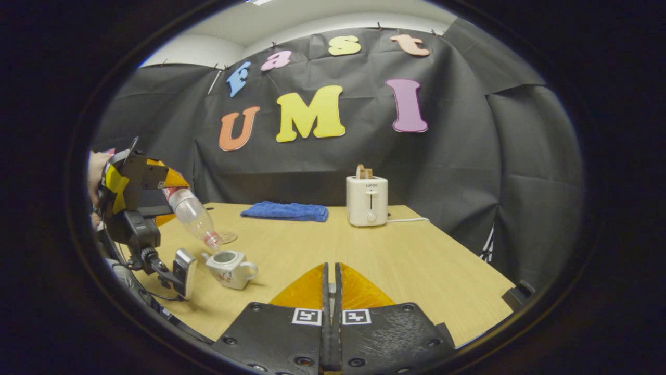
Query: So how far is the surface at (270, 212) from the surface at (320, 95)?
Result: 672 mm
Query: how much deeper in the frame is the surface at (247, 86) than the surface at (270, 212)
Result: 169 mm
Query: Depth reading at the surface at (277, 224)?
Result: 559 mm
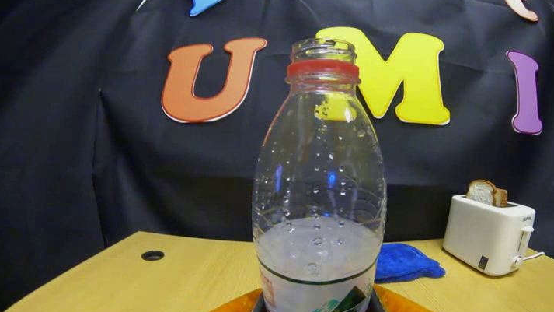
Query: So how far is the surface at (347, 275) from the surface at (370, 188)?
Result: 39 mm
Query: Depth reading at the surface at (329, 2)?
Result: 584 mm
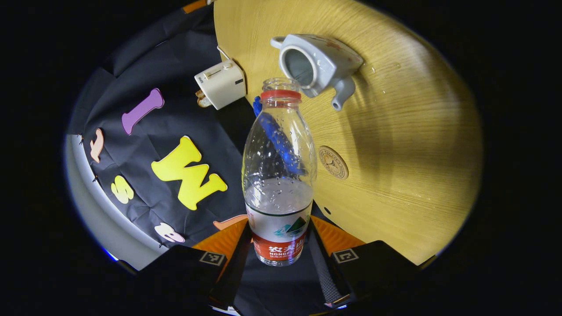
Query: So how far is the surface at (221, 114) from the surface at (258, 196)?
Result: 634 mm
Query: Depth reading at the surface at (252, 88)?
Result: 421 mm
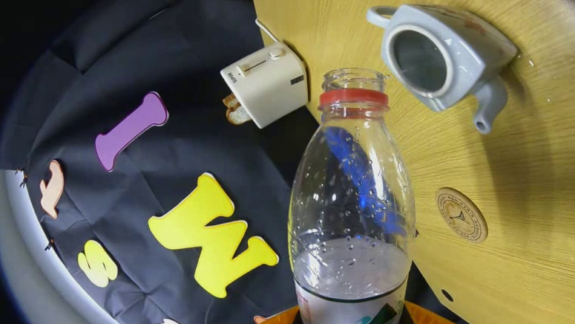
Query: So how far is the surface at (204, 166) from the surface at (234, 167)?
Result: 101 mm
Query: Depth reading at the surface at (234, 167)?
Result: 685 mm
